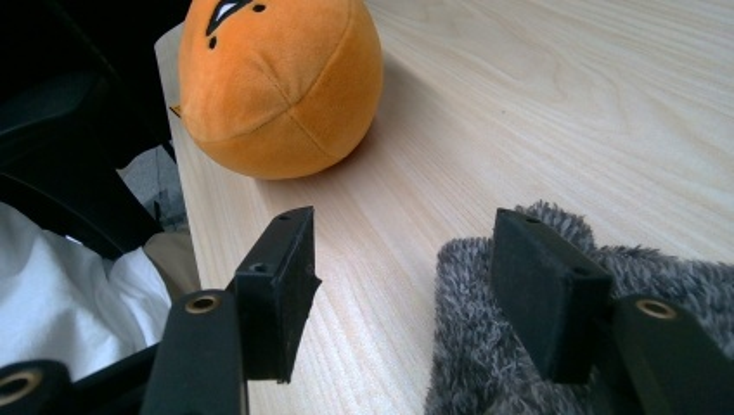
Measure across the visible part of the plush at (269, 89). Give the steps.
True size ~ 10.3 cm
Opposite edges: (180, 89), (379, 89)
Apparent size = 379 - 180 = 199 px
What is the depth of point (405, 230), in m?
0.20
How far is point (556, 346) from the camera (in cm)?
7.0
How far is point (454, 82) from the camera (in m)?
0.25
